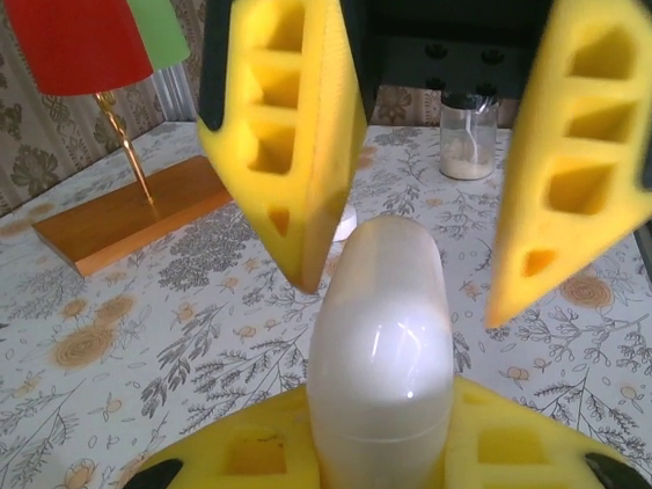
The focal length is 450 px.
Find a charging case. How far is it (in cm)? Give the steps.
Location: (381, 357)
Edges: (308, 366), (453, 366)
Size in the image = 453 - 308 = 145 px
Real size ≈ 2.0 cm
Distance from the camera = focal length × real size / size in the image = 450 × 2.0 / 145 = 6.2 cm
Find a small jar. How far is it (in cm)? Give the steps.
Location: (469, 136)
Edges: (440, 133), (496, 133)
Size in the image = 496 - 440 = 56 px
Real size ≈ 6.2 cm
Distance from the camera = focal length × real size / size in the image = 450 × 6.2 / 56 = 49.8 cm
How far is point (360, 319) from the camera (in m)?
0.06
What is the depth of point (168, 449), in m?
0.07
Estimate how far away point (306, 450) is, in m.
0.07
